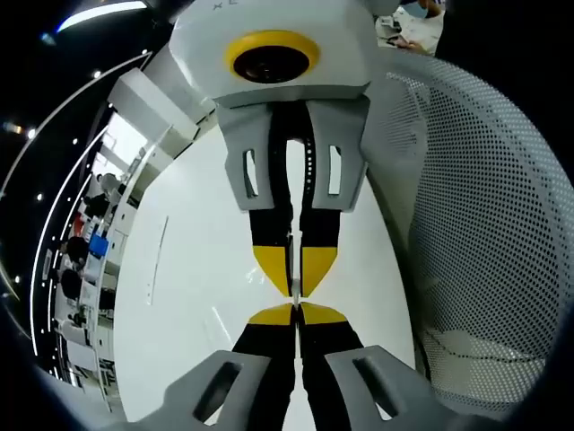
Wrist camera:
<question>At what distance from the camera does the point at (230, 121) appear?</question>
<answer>approximately 92 mm</answer>
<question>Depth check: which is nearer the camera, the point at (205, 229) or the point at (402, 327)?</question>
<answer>the point at (402, 327)</answer>
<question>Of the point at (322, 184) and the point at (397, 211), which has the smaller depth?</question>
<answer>the point at (322, 184)</answer>
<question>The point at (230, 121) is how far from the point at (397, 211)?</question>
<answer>approximately 214 mm</answer>
